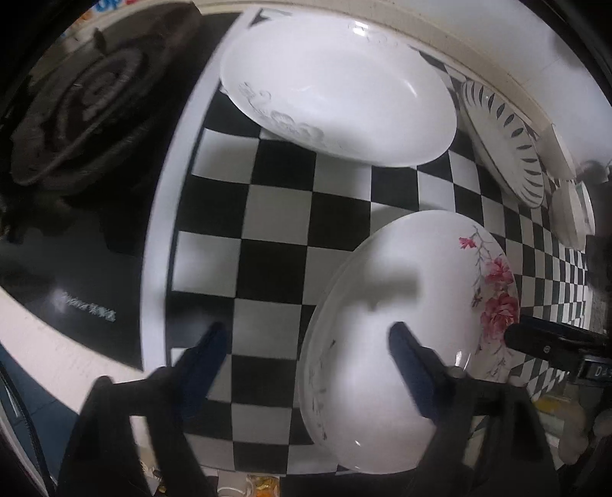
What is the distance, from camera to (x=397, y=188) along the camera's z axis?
181 millimetres

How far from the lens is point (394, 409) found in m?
0.162

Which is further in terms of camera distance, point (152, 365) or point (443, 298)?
point (443, 298)

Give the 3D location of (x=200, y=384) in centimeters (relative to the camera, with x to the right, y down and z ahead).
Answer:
(-4.0, 4.7, 7.2)

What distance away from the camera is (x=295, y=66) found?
17.2cm

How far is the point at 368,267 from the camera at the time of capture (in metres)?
0.152

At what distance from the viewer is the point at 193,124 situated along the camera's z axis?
0.157 m

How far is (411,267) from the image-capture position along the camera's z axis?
0.545ft

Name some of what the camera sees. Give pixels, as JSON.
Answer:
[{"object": "black gas stove", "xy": [88, 126]}, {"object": "small white dish", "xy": [572, 218]}]

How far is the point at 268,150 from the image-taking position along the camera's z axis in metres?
0.167

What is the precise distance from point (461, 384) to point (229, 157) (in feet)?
0.647

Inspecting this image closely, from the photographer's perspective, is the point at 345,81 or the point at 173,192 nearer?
the point at 173,192

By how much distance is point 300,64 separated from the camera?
0.174 meters

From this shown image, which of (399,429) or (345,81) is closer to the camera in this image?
(399,429)

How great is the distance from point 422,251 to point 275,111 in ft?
0.535

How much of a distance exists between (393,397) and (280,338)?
0.110 m

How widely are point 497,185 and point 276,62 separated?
283 millimetres

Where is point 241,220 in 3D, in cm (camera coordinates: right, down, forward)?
(-4.8, -2.7, 16.1)
